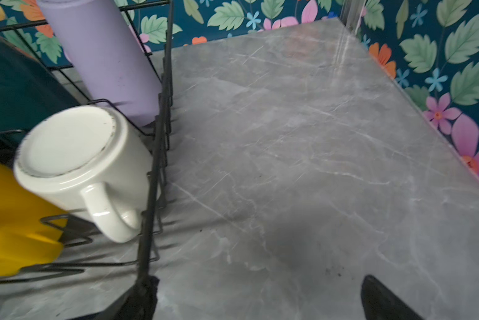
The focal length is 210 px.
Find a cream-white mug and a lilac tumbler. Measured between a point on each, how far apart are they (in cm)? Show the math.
Cream-white mug: at (82, 161), depth ≈ 15.0 cm
Lilac tumbler: at (82, 14), depth ≈ 18.7 cm
Offset across the image ≈ 12.8 cm
Depth offset = 18.7 - 15.0 = 3.7 cm
Total distance = √(offset across the image² + depth offset²) = √(12.8² + 3.7²) = 13.3 cm
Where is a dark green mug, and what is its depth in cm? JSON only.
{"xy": [10, 85], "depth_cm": 19.3}
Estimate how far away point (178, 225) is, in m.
0.23
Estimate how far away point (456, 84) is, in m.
0.30
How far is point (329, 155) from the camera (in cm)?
26.6
